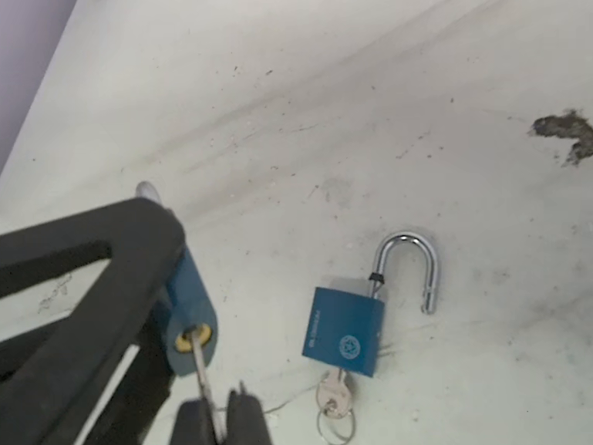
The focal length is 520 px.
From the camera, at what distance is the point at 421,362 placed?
0.904ft

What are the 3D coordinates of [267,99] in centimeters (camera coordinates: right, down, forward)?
(-2.3, -8.6, 37.6)

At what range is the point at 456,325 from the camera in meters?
0.27

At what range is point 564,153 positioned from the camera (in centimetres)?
27.3

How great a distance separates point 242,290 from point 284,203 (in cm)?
5.8

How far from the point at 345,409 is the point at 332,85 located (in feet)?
0.61

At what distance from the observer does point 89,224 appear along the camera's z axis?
0.339ft

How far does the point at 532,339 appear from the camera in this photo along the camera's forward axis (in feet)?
0.84

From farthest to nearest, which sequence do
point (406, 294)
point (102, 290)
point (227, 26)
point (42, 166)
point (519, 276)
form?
point (42, 166), point (227, 26), point (406, 294), point (519, 276), point (102, 290)

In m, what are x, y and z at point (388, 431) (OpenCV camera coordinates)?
(0.040, 0.089, 0.274)

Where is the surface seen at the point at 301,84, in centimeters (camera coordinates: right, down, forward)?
(0.2, -9.3, 36.5)

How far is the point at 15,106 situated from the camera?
0.57 metres

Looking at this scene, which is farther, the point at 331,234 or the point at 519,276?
the point at 331,234

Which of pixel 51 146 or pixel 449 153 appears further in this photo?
pixel 51 146

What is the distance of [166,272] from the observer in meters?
0.10

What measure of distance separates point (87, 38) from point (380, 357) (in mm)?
451

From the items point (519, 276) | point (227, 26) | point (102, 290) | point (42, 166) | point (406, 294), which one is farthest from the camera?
point (42, 166)

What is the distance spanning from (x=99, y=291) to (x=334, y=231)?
0.759 feet

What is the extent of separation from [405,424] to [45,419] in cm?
22.0

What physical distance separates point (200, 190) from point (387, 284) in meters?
0.15

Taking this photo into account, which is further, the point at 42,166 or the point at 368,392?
the point at 42,166

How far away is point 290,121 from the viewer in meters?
0.36

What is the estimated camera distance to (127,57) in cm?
48.4
